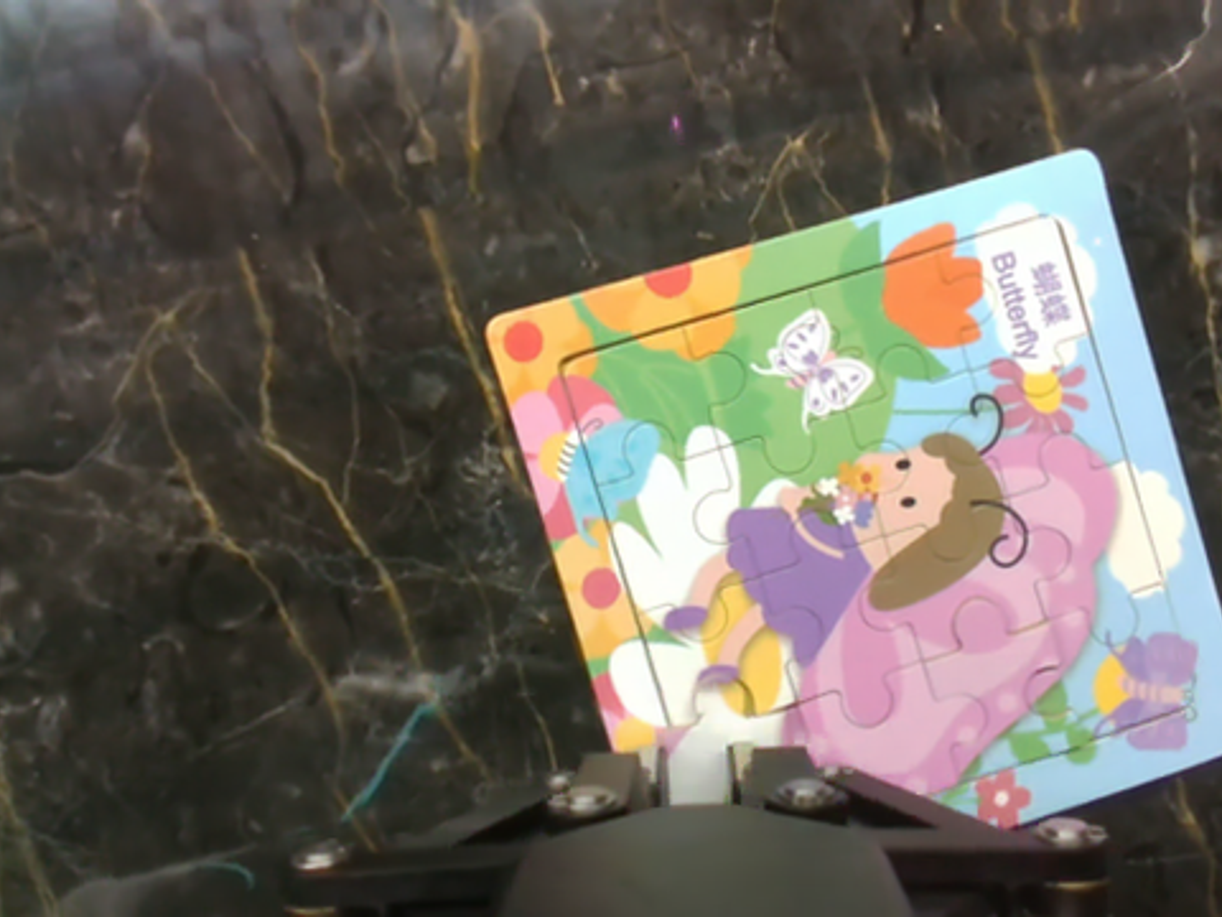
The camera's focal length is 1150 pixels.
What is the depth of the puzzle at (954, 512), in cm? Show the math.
Physical size: about 14.8 cm
Endpoints: (576, 621), (1175, 450)
Size in the image = sqrt((1175 - 576)^2 + (621 - 450)^2) = 623 px
Distance = focal length * physical size / size in the image = 1150 * 14.8 / 623 = 27.3 cm
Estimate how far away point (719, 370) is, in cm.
26.4
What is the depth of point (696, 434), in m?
0.263
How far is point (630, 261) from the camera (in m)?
0.263
